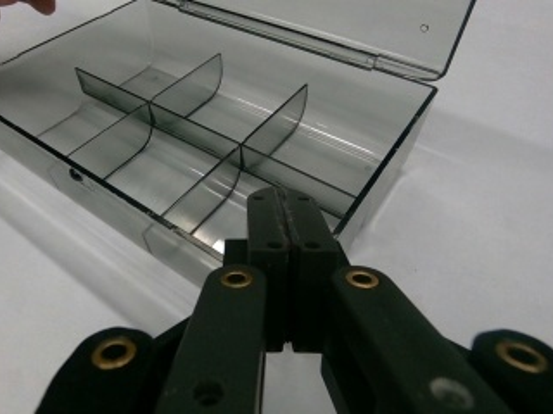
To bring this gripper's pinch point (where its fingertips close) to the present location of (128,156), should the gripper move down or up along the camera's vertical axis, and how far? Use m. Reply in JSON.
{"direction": "up", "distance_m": 0.033}

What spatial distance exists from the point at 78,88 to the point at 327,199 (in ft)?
0.51

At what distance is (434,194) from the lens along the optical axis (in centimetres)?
18.6

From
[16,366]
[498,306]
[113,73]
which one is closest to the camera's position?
[16,366]

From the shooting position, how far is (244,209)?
175mm

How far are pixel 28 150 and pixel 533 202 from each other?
229 millimetres

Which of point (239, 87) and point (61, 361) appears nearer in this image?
point (61, 361)

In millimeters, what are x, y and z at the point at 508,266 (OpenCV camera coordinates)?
(95, 25, 162)

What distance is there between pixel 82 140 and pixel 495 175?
8.54 inches

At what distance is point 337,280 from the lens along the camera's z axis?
7.1 centimetres

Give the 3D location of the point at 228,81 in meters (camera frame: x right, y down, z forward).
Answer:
(-0.030, -0.078, 0.232)

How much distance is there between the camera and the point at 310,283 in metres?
0.08

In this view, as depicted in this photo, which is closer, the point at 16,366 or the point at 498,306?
the point at 16,366

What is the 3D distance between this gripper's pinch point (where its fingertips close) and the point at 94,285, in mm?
84

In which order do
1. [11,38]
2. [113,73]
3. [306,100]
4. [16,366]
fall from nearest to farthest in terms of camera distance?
[16,366] < [306,100] < [113,73] < [11,38]

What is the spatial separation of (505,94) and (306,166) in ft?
0.48

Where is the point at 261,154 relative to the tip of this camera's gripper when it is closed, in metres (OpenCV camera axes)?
(-0.007, -0.030, 0.058)

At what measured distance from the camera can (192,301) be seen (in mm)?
144

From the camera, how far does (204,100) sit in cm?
22.7

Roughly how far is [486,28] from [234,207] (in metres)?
0.26

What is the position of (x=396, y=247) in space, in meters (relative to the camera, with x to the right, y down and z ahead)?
(0.051, 0.017, 0.165)

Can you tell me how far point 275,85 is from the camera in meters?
0.22

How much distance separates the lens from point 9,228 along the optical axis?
0.16m

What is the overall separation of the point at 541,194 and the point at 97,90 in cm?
23.5

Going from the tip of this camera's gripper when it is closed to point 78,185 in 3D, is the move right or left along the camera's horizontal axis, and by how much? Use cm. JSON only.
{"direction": "left", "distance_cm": 7.6}

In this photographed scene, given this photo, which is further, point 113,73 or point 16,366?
point 113,73

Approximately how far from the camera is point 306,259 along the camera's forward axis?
7.6 cm
